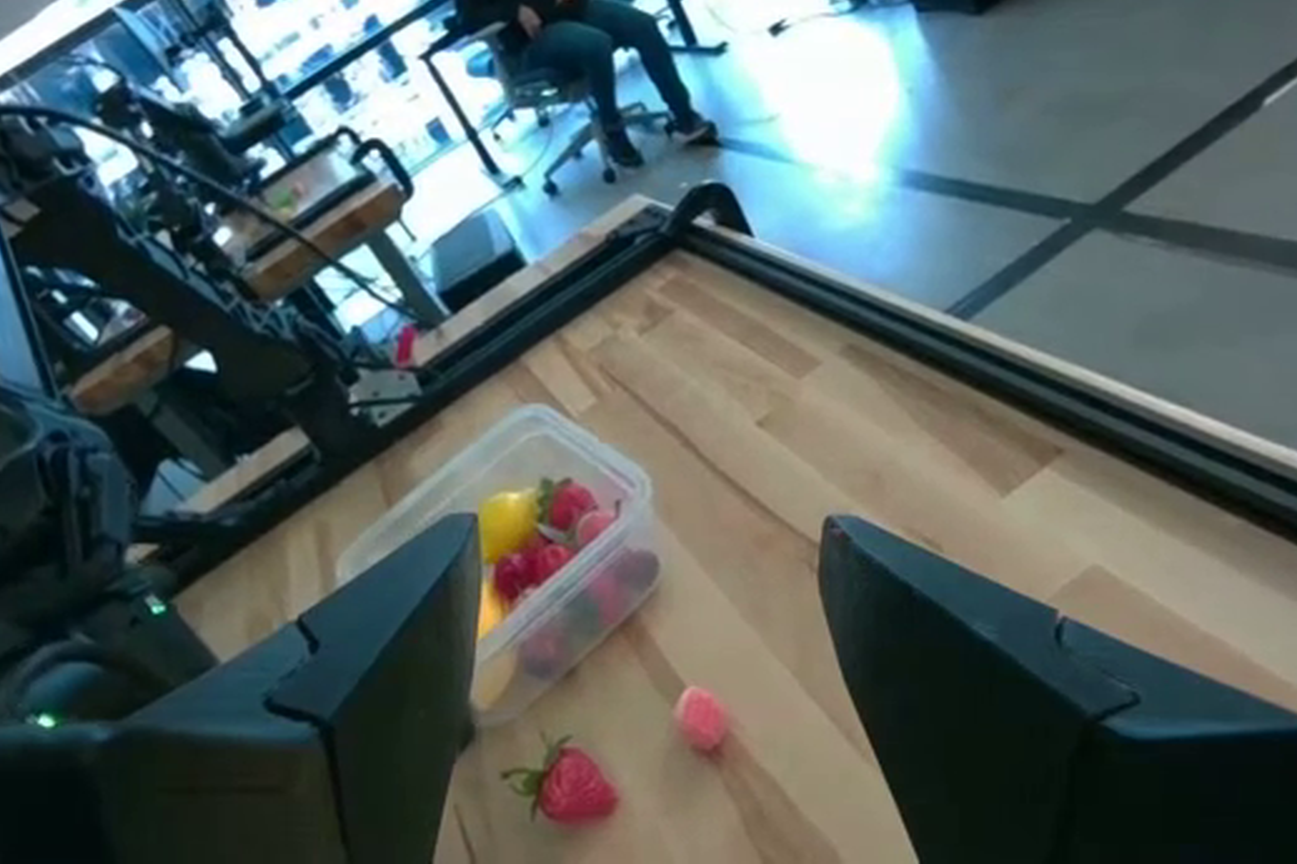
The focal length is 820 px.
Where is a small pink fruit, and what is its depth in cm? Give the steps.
Location: (702, 714)
Edge pixels: (686, 689), (715, 747)
Size in pixels = √((715 − 686)² + (747 − 689)²) = 65 px
True size ≈ 2.7 cm
Depth = focal length × true size ÷ size in pixels = 820 × 2.7 ÷ 65 = 34.1 cm
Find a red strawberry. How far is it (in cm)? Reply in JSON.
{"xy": [512, 572], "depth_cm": 48.1}
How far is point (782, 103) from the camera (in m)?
3.22
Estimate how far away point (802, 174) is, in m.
2.66
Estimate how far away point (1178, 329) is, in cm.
148.4
